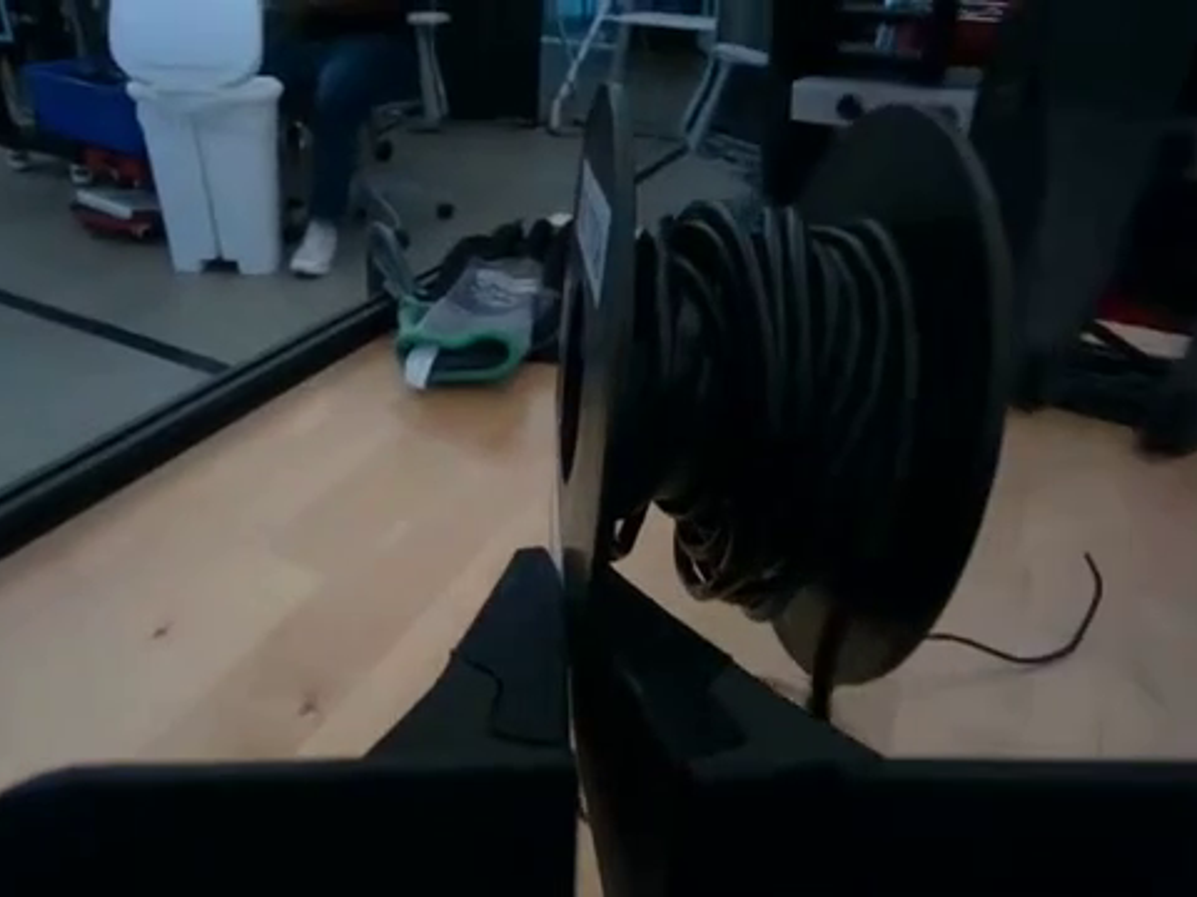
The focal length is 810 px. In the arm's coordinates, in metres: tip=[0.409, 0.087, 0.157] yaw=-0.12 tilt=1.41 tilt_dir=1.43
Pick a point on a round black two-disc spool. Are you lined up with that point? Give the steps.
Round black two-disc spool: pixel (791, 374)
Spot straight below the gripper: (573, 595)
Gap right in the picture ≈ 0.021 m
Gap up in the picture ≈ 0.001 m
Picture right, in the arm's axes = (cos(yaw), sin(yaw)) = (cos(-0.12), sin(-0.12)) = (0.993, -0.120)
Picture up, in the arm's axes = (-sin(yaw), cos(yaw)) = (0.120, 0.993)
Move = gap right * picture right + gap up * picture up = 0.021 * (0.993, -0.120) + 0.001 * (0.120, 0.993) = (0.021, -0.002) m
Target = tip + move = (0.409, 0.087) + (0.021, -0.002) = (0.430, 0.085) m
Distance to move = sqrt(0.021^2 + (-0.002)^2) = 0.021 m
Lined up (within 0.02 m)? 0.021 >= 0.02, so no
